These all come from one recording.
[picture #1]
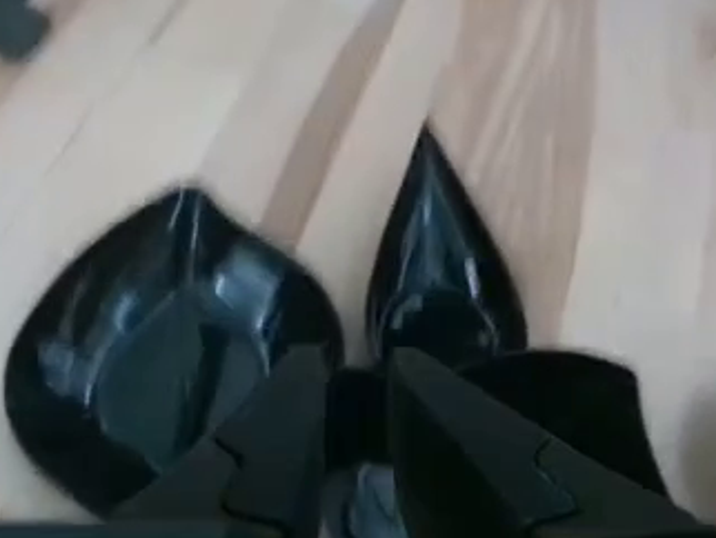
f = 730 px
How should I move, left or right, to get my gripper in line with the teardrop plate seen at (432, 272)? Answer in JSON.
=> {"value": "right"}
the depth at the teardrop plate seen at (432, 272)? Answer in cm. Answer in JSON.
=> {"value_cm": 22.7}
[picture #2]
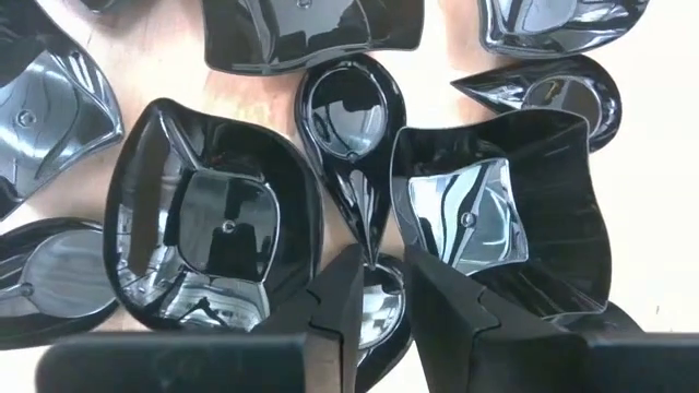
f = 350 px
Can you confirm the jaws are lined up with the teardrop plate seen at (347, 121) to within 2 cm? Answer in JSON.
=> {"value": false}
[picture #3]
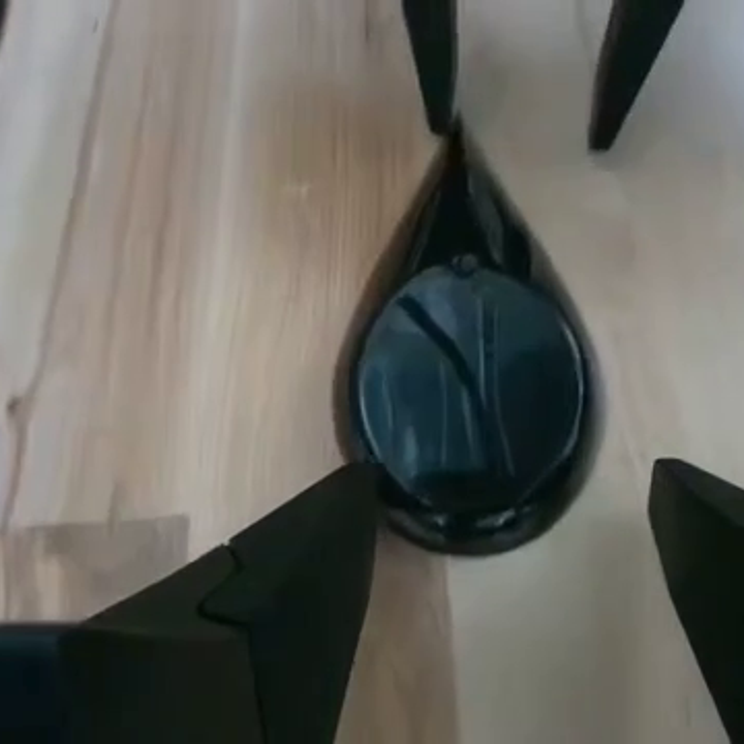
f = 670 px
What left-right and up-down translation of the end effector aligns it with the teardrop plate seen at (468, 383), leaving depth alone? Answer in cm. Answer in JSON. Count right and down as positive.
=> {"right_cm": -0.8, "down_cm": -1.7}
